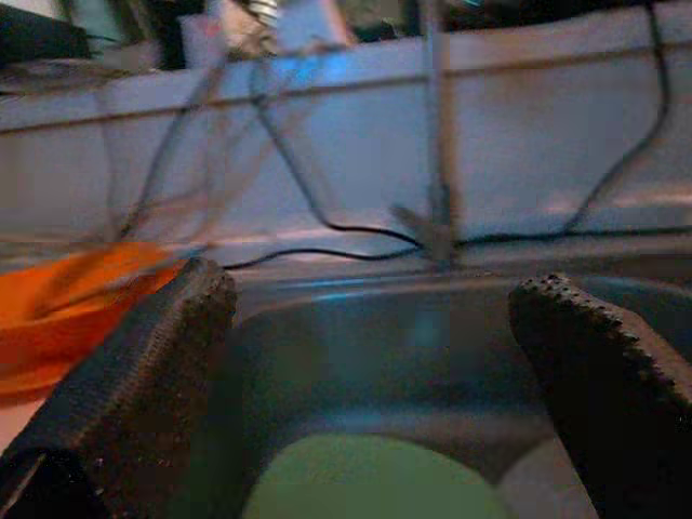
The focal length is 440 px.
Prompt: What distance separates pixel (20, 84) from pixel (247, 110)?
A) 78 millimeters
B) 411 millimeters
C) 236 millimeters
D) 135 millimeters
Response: C

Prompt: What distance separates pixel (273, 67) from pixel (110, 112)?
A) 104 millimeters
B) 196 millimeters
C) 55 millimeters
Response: B

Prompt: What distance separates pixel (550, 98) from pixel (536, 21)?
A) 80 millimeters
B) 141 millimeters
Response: A

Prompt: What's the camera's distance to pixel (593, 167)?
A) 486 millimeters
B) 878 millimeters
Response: A

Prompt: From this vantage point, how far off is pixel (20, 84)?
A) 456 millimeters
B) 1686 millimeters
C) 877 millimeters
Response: A

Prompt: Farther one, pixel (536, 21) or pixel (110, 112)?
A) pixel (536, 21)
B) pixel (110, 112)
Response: B

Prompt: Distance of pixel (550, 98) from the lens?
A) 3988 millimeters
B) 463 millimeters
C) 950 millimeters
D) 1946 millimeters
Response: B

